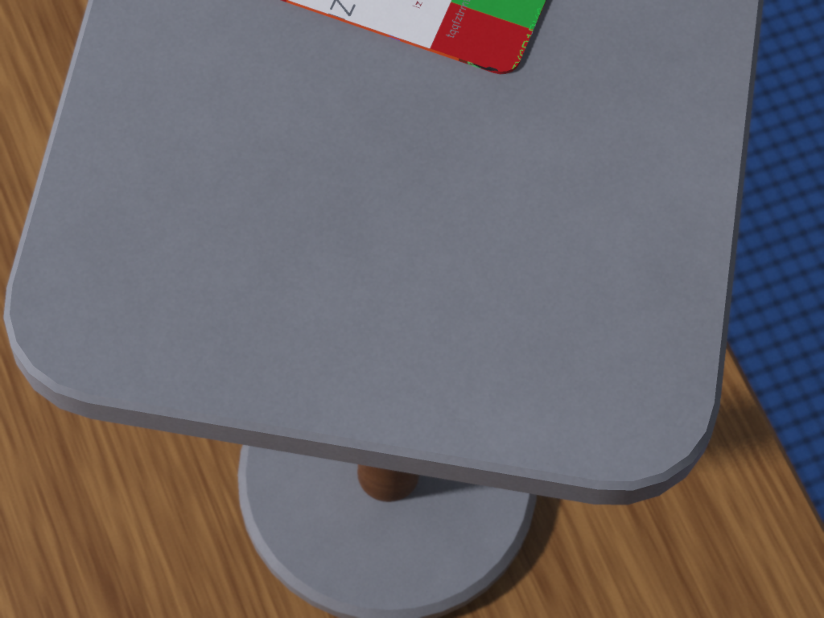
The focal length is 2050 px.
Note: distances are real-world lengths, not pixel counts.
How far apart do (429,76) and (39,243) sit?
0.066 meters

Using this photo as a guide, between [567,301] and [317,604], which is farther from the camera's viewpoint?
[317,604]

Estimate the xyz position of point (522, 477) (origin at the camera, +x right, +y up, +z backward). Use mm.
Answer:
(16, -24, -296)

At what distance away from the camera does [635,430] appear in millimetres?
299

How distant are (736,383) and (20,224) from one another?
0.194m

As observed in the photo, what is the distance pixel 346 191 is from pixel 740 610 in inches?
9.22

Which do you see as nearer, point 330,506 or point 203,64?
point 203,64

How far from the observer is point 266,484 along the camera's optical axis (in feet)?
1.672

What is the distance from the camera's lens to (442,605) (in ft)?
1.636

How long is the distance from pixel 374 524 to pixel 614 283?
0.686ft

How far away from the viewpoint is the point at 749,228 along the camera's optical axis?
1.414 meters

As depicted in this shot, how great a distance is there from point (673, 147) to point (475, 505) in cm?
20.5

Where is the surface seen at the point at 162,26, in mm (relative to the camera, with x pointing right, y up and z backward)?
(-40, 45, -326)

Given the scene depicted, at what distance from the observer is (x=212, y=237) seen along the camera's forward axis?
1.016 ft

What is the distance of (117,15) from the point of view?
1.071 feet

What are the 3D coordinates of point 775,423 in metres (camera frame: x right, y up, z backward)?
(0.239, -0.076, -1.350)

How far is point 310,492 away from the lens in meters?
0.509

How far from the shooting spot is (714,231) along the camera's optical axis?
0.314 metres

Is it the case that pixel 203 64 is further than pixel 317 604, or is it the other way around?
pixel 317 604

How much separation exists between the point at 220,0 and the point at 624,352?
8.7 cm

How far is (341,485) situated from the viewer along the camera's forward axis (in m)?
0.510
